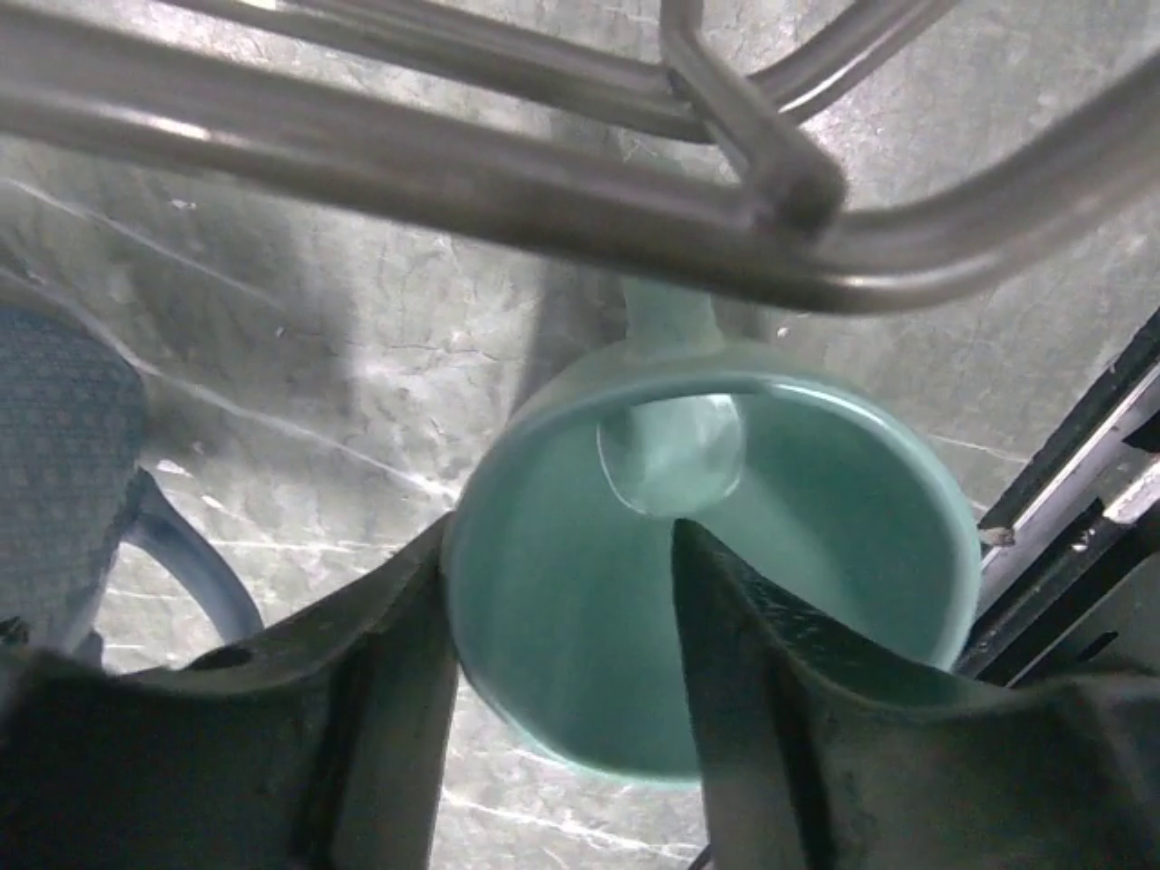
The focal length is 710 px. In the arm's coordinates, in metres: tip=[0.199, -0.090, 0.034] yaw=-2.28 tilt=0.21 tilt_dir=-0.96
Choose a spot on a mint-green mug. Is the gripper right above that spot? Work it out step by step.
Mint-green mug: pixel (678, 421)
Where the gripper would land: (583, 515)
Offset right in the image ≈ 0.022 m
Offset up in the image ≈ 0.013 m
Image right, in the arm's axes = (cos(yaw), sin(yaw)) = (cos(-2.28), sin(-2.28)) = (-0.651, -0.759)
Image up, in the arm's axes = (-sin(yaw), cos(yaw)) = (0.759, -0.651)
Move = offset right × image right + offset up × image up = 0.022 × (-0.651, -0.759) + 0.013 × (0.759, -0.651) = (-0.004, -0.025) m
Goal = tip + move = (0.199, -0.090) + (-0.004, -0.025) = (0.195, -0.115) m
Distance to move = √((-0.004)² + (-0.025)²) = 0.025 m
Lined up (within 0.02 m)? 0.025 ≥ 0.02, so no
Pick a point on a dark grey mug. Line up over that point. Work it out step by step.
Dark grey mug: pixel (78, 497)
Where the gripper would land: (583, 515)
Offset right in the image ≈ -0.089 m
Offset up in the image ≈ 0.025 m
Image right, in the arm's axes = (cos(yaw), sin(yaw)) = (cos(-2.28), sin(-2.28)) = (-0.651, -0.759)
Image up, in the arm's axes = (-sin(yaw), cos(yaw)) = (0.759, -0.651)
Move = offset right × image right + offset up × image up = -0.089 × (-0.651, -0.759) + 0.025 × (0.759, -0.651) = (0.077, 0.051) m
Goal = tip + move = (0.199, -0.090) + (0.077, 0.051) = (0.276, -0.039) m
Distance to move = √(0.077² + 0.051²) = 0.092 m
Lined up before the move (within 0.02 m)? 0.092 ≥ 0.02, so no
